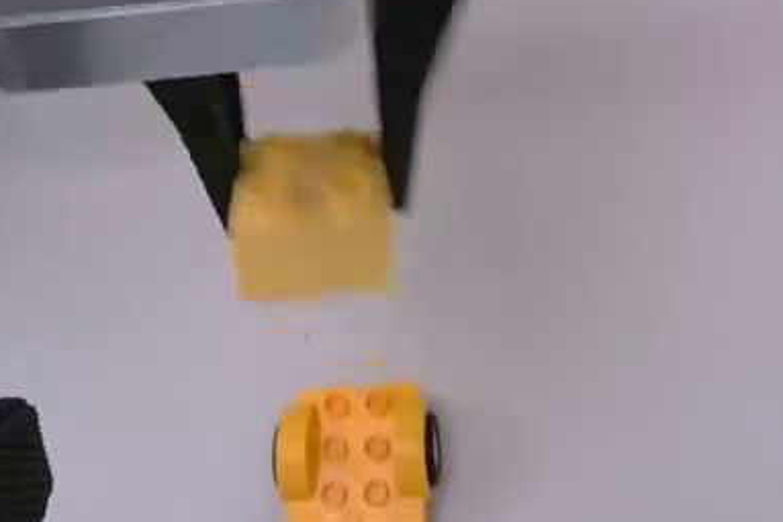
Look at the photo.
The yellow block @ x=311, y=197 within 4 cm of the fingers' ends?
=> No
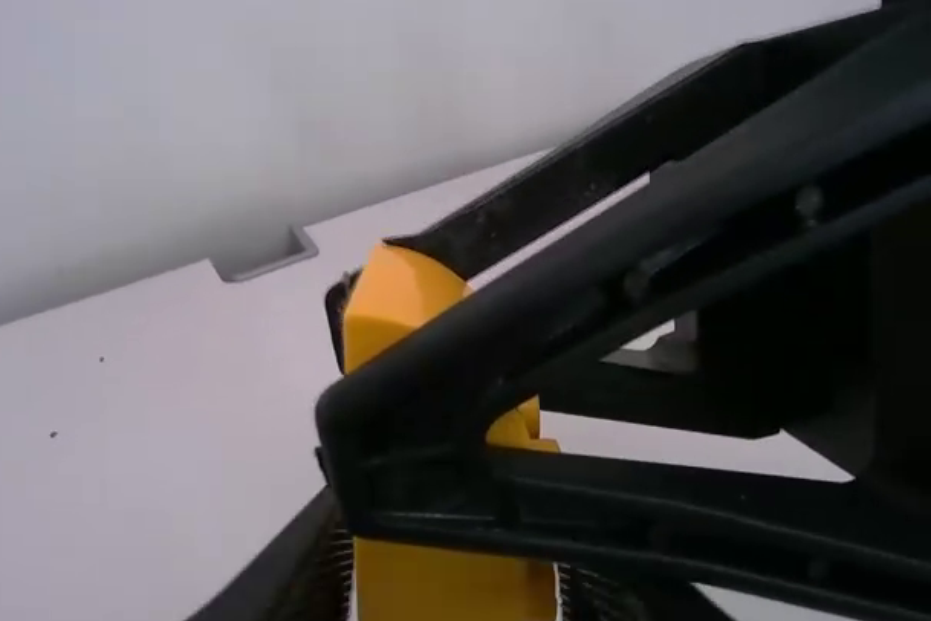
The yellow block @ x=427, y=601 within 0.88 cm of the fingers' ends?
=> No
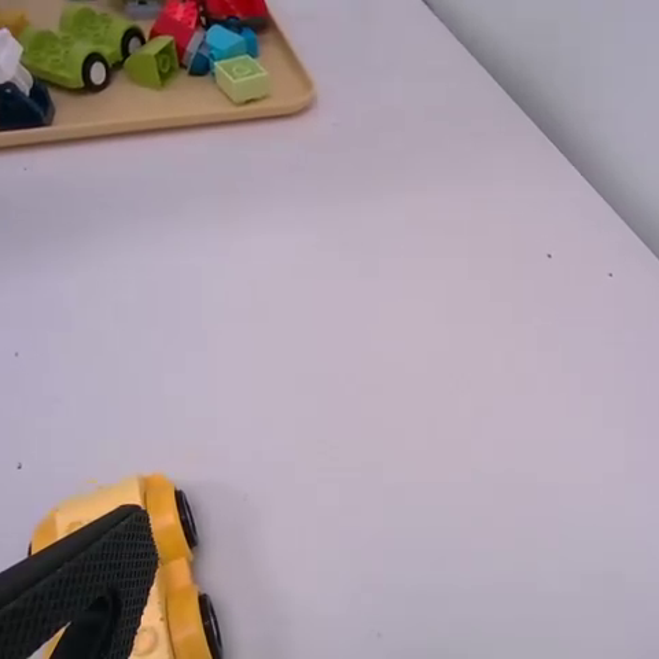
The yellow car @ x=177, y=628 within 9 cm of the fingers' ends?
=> No
